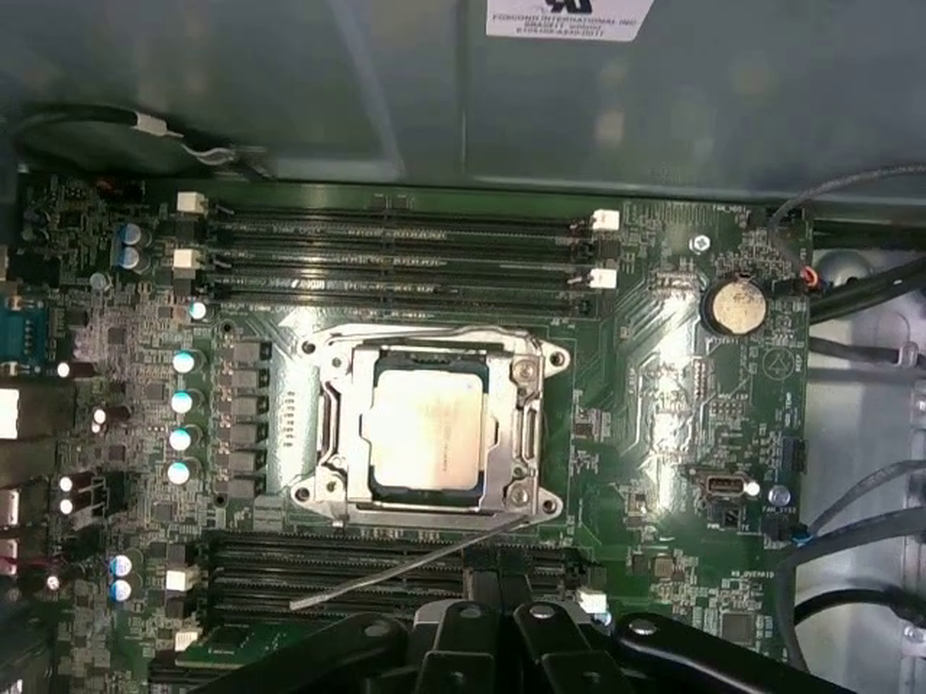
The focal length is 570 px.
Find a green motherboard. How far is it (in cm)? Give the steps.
Position in the image: (657, 314)
Endpoints: (62, 434), (801, 453)
Apparent size = sqrt((801 - 62)**2 + (453 - 434)**2) = 739 px
Physical size ~ 28.4 cm
Depth = focal length * physical size / apparent size = 570 * 28.4 / 739 = 21.9 cm
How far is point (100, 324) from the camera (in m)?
0.221
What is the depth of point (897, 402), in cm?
23.3
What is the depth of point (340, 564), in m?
0.218
